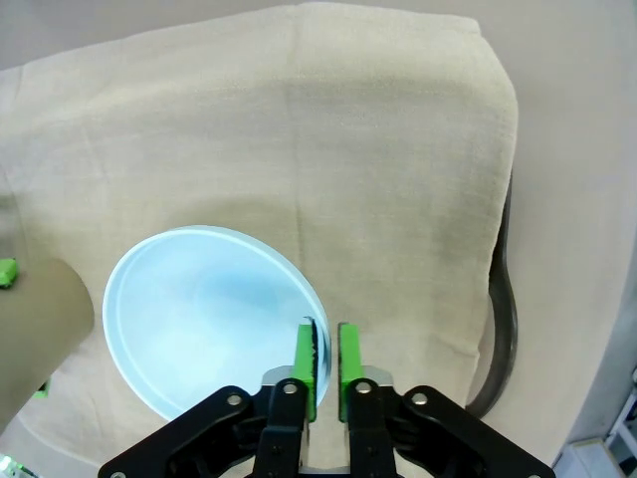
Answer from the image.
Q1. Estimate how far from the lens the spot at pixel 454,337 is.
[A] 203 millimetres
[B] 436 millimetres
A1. A

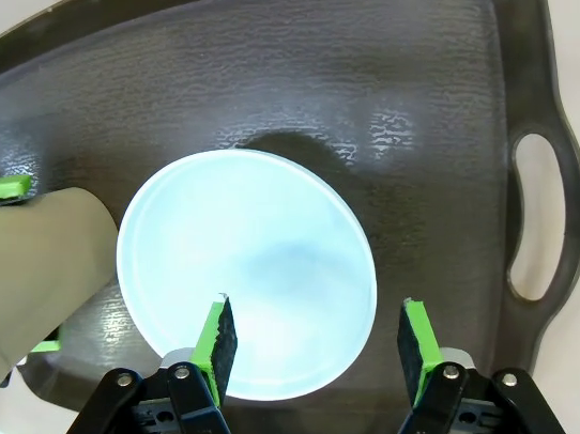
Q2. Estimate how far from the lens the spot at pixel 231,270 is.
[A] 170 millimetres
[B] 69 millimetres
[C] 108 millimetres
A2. A

